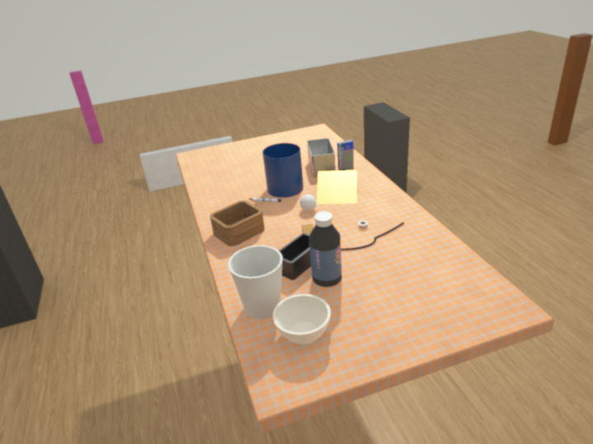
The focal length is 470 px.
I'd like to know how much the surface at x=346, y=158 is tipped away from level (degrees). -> 90
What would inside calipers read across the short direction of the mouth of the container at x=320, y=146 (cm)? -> 6.0
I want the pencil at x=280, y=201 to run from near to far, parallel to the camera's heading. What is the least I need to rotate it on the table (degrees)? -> 73
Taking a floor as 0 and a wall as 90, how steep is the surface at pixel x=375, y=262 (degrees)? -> 0
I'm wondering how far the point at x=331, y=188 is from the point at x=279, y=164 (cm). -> 14.3
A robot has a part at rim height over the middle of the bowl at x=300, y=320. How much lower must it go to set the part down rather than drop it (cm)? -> 4.2
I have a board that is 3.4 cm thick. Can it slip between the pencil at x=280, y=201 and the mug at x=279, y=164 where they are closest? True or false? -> False
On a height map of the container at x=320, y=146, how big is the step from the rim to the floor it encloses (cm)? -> 6.2
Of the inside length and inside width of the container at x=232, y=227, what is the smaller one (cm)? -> 7.0
